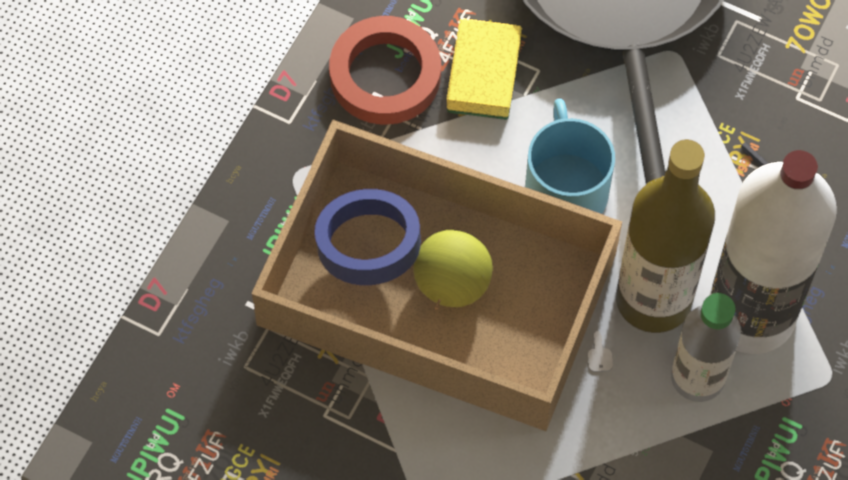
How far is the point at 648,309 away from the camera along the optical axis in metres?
2.159

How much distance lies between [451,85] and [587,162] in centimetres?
15.8

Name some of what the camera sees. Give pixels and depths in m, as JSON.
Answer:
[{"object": "key", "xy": [599, 356], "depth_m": 2.192}]

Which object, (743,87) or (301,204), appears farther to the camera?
(743,87)

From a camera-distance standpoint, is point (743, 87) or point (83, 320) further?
point (83, 320)

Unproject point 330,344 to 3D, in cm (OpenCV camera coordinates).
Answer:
(-9.0, 10.0, 217.8)

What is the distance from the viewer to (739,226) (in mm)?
2008

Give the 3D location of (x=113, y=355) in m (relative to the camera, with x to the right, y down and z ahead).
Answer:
(-0.300, 0.112, 2.194)

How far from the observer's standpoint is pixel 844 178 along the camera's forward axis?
2.280 m

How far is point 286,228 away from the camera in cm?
217.0

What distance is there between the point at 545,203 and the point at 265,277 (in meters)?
0.279

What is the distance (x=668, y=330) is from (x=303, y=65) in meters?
0.467

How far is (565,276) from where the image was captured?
2.228 metres

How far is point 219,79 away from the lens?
3.056 m

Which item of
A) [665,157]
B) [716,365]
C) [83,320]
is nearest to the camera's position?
[716,365]

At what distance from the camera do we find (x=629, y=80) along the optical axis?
89.57 inches

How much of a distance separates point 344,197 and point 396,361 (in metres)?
0.170

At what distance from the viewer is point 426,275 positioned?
85.15 inches
